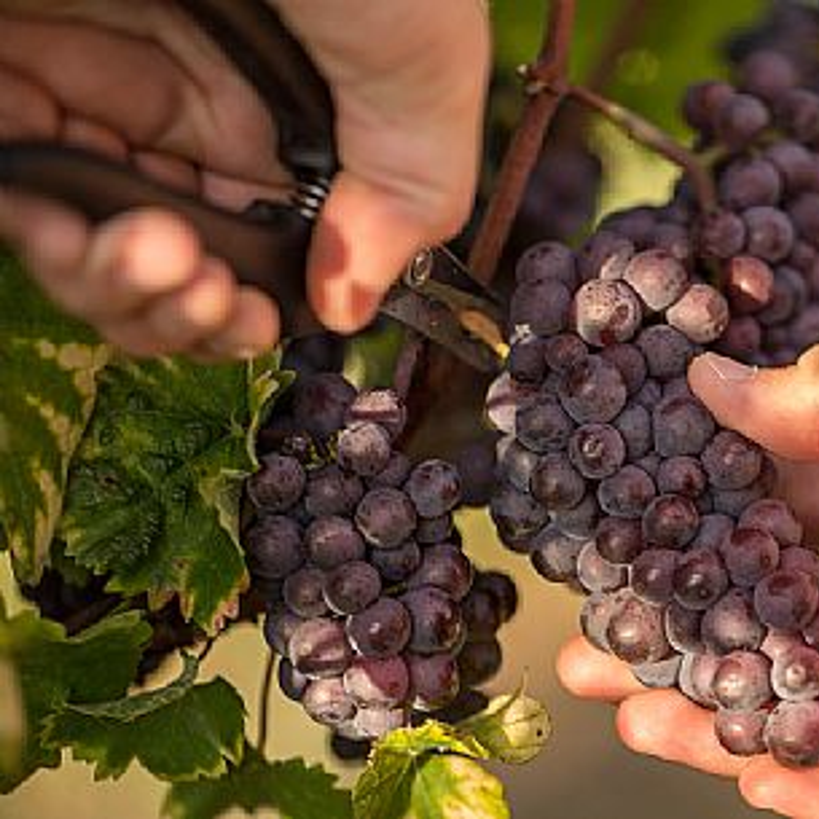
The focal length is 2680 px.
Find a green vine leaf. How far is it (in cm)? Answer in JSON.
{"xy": [170, 482], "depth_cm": 61.1}
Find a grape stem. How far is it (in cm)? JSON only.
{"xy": [651, 140], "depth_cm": 67.8}
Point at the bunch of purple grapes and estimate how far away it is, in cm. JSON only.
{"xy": [664, 500], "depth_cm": 60.7}
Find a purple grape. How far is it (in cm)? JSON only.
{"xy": [801, 734], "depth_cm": 60.0}
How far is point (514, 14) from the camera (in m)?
0.820
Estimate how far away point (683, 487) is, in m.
0.610
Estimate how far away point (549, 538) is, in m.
0.623
